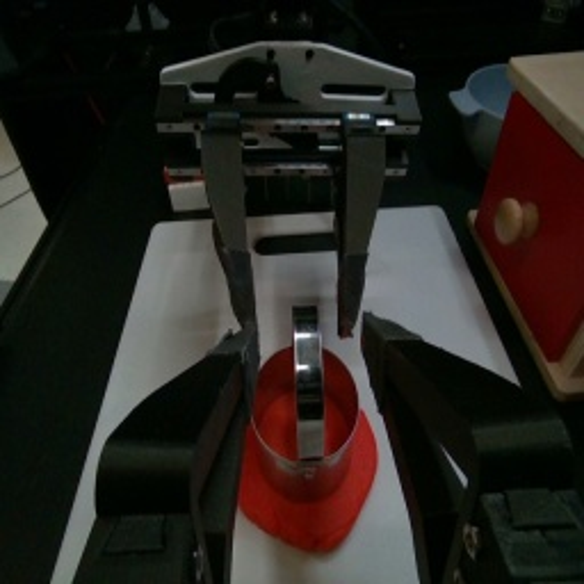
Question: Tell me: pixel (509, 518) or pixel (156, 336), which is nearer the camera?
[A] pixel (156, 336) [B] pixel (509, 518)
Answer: B

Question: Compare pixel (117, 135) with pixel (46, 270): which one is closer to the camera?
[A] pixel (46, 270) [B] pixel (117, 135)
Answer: A

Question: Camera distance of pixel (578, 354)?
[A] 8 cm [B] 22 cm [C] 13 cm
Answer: B

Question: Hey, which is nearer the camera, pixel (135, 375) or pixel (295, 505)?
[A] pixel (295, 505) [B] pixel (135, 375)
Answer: A

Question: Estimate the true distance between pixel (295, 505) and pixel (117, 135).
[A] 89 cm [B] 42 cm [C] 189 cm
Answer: B

